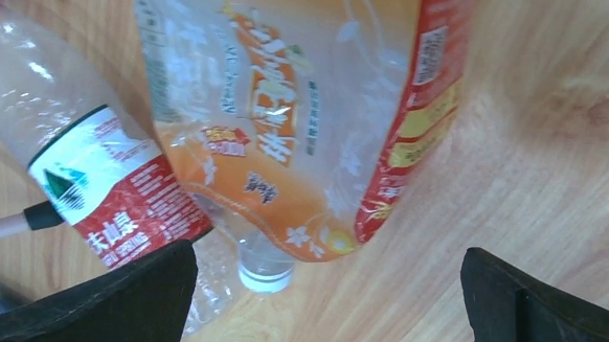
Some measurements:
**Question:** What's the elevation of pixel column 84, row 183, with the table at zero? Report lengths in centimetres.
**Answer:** approximately 4.7 cm

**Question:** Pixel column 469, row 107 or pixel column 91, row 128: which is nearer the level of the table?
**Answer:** pixel column 469, row 107

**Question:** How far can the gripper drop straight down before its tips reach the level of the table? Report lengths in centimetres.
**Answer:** approximately 7.3 cm

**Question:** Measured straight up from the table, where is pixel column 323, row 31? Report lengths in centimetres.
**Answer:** approximately 6.6 cm

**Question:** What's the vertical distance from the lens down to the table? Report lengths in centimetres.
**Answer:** approximately 18.1 cm

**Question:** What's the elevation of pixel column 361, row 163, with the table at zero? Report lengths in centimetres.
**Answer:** approximately 5.4 cm

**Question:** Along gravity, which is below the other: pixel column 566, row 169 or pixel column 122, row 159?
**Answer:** pixel column 566, row 169

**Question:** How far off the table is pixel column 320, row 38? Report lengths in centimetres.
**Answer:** approximately 6.4 cm

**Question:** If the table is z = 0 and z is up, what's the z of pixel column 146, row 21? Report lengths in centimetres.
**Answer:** approximately 5.0 cm

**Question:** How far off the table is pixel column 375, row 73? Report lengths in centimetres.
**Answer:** approximately 6.1 cm

